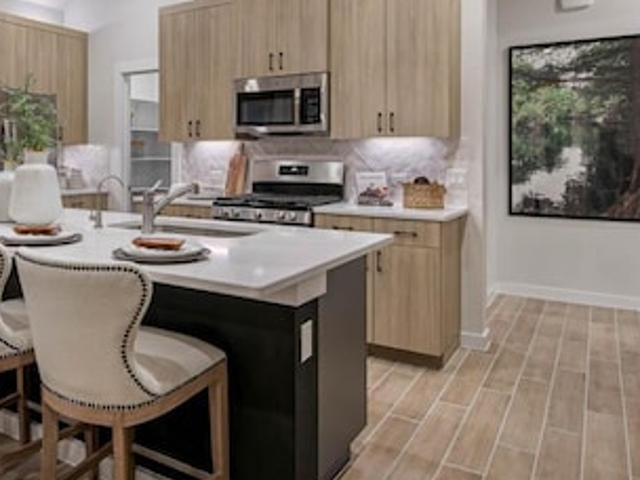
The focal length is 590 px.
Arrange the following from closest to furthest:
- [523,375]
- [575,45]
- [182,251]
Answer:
[182,251]
[523,375]
[575,45]

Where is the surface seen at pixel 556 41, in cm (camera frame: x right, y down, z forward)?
(198, -175, 548)

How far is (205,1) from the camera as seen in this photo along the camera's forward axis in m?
4.60

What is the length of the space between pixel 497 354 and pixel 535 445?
4.22ft

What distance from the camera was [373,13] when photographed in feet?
13.4

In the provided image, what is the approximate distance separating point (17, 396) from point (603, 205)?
4886mm

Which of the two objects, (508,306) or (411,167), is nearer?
(411,167)

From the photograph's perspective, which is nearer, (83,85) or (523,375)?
(523,375)

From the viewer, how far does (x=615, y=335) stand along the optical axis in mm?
4857

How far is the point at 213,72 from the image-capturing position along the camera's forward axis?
4650 millimetres

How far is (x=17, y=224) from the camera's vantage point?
2441mm

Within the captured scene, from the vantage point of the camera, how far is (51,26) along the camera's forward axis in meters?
5.12

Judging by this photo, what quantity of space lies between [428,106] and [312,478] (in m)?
2.64

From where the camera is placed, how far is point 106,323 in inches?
61.7

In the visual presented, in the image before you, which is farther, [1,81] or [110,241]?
[1,81]

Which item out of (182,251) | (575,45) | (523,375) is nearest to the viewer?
(182,251)

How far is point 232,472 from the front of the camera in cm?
213

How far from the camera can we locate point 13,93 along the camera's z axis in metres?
2.51

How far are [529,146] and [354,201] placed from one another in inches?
76.0

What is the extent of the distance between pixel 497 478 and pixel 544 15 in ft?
13.8

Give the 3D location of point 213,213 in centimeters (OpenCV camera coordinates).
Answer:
(-84, -21, 456)

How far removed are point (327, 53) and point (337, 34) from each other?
15 cm

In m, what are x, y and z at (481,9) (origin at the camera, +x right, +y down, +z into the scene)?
(1.04, -1.55, 4.09)
